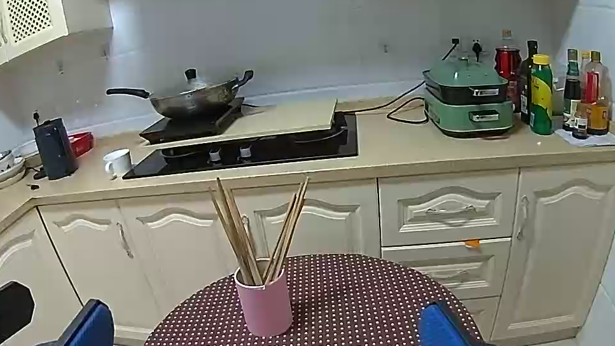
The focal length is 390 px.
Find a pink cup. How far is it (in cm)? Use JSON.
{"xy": [264, 304], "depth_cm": 57.7}
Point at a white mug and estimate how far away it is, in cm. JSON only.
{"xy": [116, 163], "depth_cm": 121.5}
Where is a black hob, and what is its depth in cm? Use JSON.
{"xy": [338, 140], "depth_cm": 114.8}
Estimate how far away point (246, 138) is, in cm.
112.6
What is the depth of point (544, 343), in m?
1.098
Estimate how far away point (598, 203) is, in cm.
84.3
